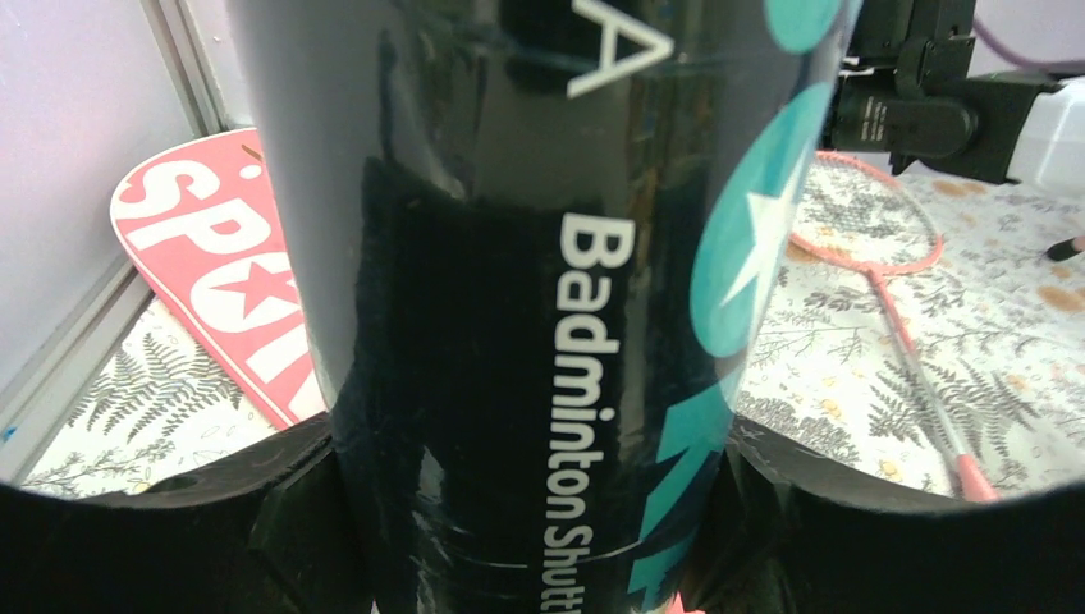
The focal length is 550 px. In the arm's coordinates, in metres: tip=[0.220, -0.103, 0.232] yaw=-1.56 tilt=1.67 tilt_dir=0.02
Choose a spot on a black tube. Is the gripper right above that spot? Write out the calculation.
Black tube: at (529, 224)
Going straight down, the gripper lands: below the image
Offset right in the image ≈ -0.007 m
Offset up in the image ≈ -0.048 m (as if seen from straight overhead; perspective puts the point's pixel above the landing spot)
Image right, in the arm's axes = (cos(yaw), sin(yaw)) = (cos(-1.56), sin(-1.56)) = (0.011, -1.000)
Image up, in the arm's axes = (-sin(yaw), cos(yaw)) = (1.000, 0.011)
Move = offset right * image right + offset up * image up = -0.007 * (0.011, -1.000) + (-0.048) * (1.000, 0.011) = (-0.048, 0.006) m
Target = tip + move = (0.220, -0.103) + (-0.048, 0.006) = (0.172, -0.097) m
Distance to move = sqrt((-0.048)^2 + 0.006^2) = 0.048 m
Lined up (within 0.02 m)? 0.048 >= 0.02, so no
